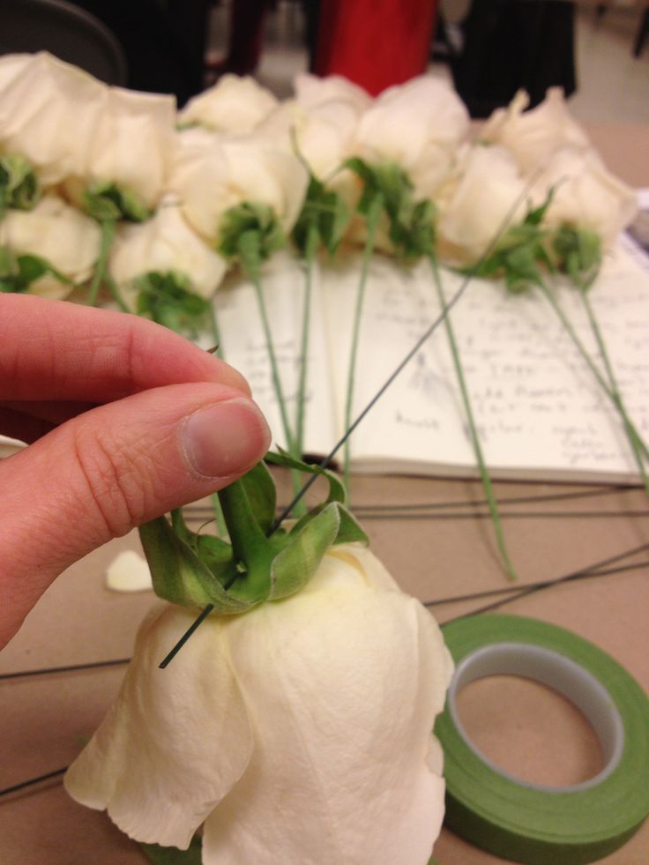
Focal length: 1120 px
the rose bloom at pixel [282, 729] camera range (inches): 8
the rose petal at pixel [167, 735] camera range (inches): 8
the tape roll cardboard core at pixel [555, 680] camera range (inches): 11
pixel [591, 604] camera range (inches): 12
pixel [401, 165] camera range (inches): 15
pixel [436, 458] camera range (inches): 13
